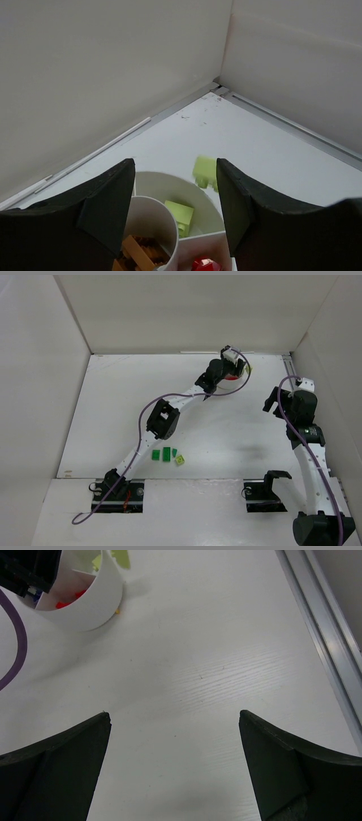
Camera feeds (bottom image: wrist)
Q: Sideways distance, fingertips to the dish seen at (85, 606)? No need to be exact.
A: Left: 13 cm.
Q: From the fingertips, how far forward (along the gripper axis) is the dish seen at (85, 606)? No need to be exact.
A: 22 cm.
